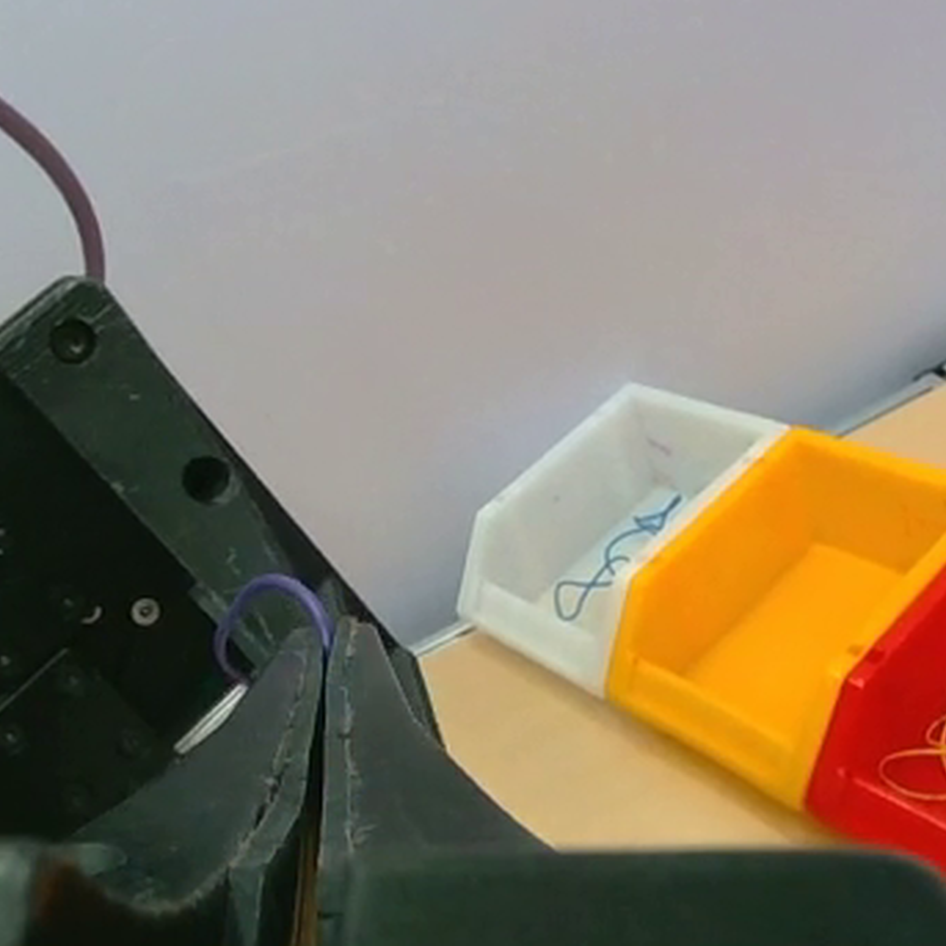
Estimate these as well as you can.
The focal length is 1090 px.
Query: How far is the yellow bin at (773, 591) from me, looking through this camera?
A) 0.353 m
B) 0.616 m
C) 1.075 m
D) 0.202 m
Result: B)
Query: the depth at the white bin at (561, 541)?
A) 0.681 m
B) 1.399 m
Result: A)
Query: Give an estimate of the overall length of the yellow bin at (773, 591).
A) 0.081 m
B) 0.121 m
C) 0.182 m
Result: C)
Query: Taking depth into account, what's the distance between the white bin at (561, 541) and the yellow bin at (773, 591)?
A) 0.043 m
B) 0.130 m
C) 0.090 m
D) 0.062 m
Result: B)
